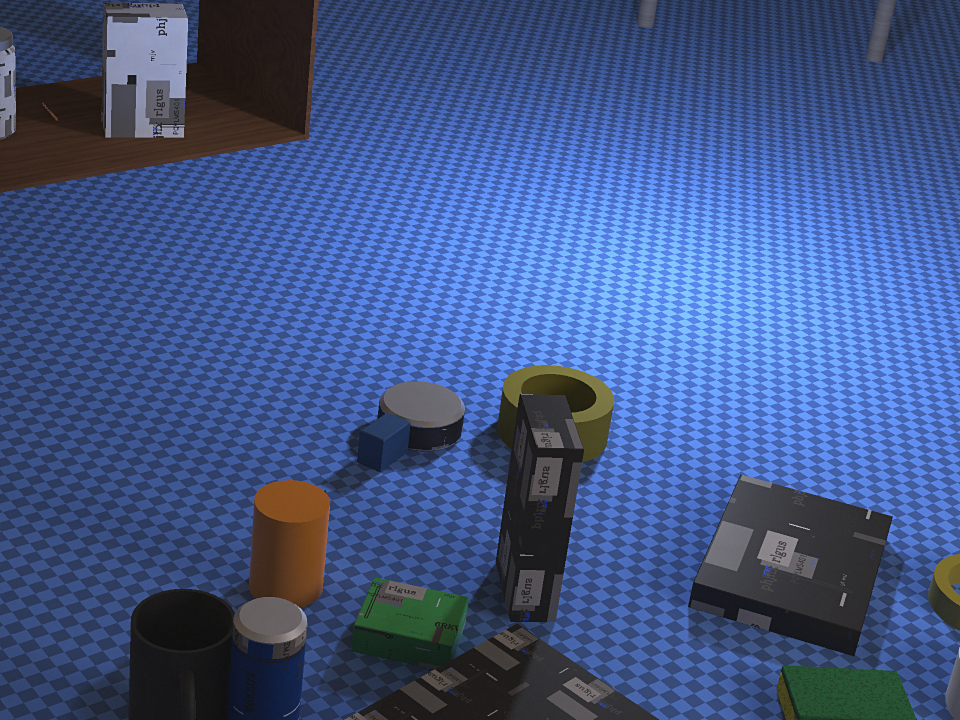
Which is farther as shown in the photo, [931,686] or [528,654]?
[931,686]

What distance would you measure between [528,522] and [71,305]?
2.249ft

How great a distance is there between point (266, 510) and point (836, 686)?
48.9 cm

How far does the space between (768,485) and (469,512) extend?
29.1 cm

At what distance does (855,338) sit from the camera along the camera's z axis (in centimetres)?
210.1

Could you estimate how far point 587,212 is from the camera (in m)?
2.33

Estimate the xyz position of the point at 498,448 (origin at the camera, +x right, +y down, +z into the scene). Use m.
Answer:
(0.018, 0.088, 1.802)

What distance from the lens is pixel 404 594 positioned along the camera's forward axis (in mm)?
1528

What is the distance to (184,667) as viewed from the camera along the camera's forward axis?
1.31 meters

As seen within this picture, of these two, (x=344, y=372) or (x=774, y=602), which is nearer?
(x=774, y=602)

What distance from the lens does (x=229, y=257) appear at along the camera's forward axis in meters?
2.10

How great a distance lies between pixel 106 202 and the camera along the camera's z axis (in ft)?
7.19

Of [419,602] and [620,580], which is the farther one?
[620,580]

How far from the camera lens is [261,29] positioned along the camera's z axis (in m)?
2.46

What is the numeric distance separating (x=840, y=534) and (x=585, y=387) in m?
0.30

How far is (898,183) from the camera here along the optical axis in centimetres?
253.3

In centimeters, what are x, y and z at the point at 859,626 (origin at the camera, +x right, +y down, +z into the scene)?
(32.5, 22.9, 156.2)

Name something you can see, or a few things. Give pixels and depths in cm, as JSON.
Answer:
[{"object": "block", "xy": [383, 442], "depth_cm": 172.1}, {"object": "cylinder", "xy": [289, 542], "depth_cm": 150.5}]
